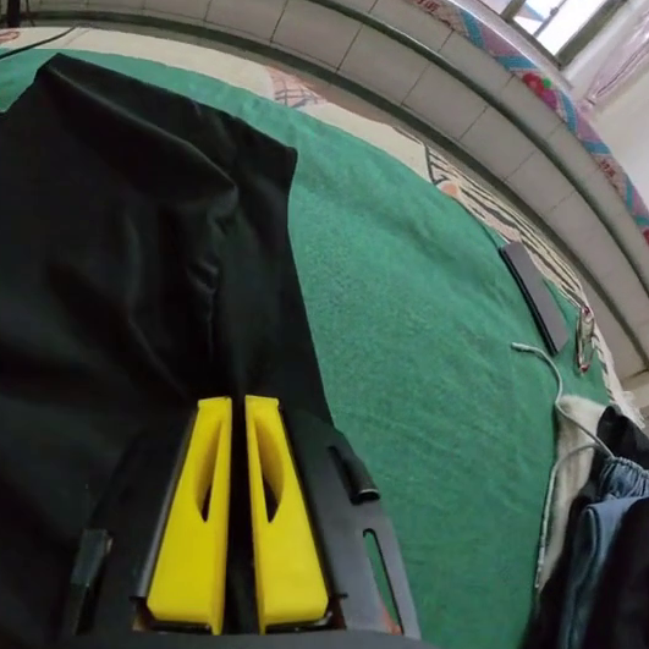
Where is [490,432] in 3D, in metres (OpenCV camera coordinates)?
(0.170, 0.097, 0.316)

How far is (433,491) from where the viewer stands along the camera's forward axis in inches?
9.68

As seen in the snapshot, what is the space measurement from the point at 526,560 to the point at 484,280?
1.121 ft

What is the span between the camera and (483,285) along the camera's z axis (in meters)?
0.449

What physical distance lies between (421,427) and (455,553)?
0.356 ft

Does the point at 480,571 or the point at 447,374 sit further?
the point at 447,374

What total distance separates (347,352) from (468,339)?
0.171m

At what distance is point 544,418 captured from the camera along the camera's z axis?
0.387m

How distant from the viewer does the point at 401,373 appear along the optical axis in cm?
28.8

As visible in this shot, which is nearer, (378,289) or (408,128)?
(378,289)

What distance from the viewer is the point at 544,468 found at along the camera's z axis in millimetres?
345

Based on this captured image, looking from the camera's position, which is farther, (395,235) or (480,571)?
(395,235)

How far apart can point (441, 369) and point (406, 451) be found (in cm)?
9.9

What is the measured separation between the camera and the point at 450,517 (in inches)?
9.57

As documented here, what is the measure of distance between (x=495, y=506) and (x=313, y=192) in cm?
36.3

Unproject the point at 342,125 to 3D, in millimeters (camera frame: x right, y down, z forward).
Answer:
(43, -331, 540)

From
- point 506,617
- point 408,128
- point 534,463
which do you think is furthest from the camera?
point 408,128

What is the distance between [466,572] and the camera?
22.6cm

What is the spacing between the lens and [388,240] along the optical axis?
0.386 m

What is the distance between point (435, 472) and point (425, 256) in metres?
0.250

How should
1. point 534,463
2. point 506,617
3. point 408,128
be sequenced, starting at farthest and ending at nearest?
point 408,128
point 534,463
point 506,617

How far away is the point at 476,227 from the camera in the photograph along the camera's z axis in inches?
20.21

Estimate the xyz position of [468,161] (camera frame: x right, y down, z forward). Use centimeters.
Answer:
(52.9, -59.3, 116.0)
